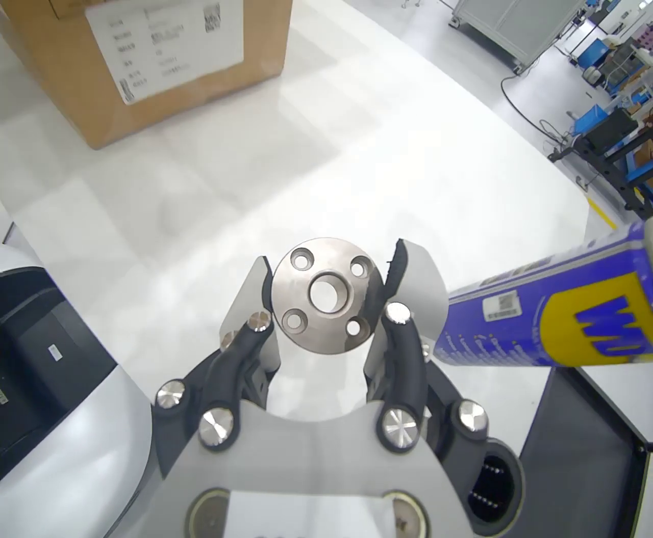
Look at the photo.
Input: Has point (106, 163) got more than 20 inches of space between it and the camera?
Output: no
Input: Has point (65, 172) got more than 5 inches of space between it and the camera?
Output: yes
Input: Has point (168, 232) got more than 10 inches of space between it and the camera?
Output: no
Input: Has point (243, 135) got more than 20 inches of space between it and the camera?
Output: no
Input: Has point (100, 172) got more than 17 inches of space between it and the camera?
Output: no
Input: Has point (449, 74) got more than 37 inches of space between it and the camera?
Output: yes
